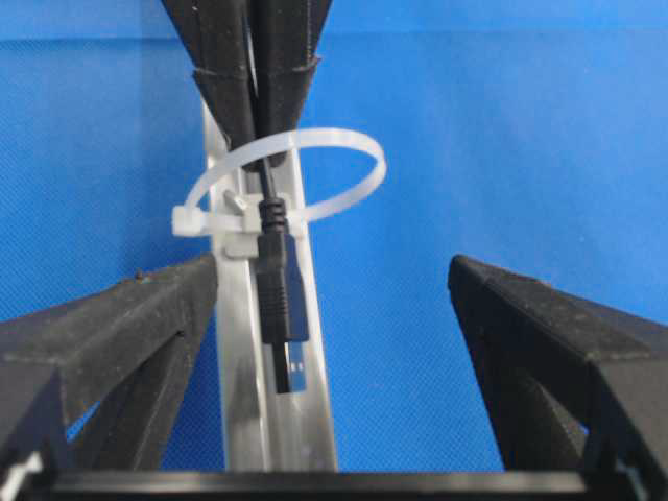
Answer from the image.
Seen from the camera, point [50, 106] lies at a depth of 24.1 cm.
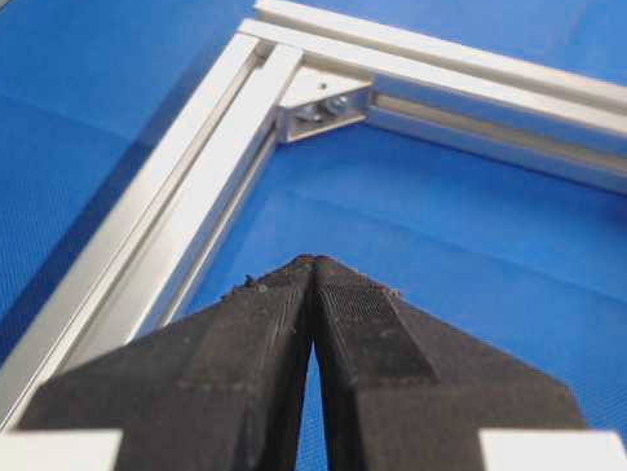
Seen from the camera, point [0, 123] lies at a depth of 32.0 cm.
